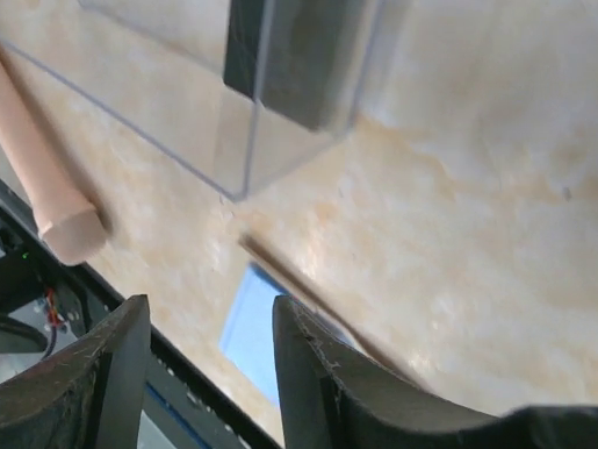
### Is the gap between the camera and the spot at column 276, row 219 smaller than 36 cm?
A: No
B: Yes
B

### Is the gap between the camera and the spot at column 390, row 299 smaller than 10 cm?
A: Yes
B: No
B

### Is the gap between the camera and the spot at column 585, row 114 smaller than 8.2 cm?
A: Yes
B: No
B

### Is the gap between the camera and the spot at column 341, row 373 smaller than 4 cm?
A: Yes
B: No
B

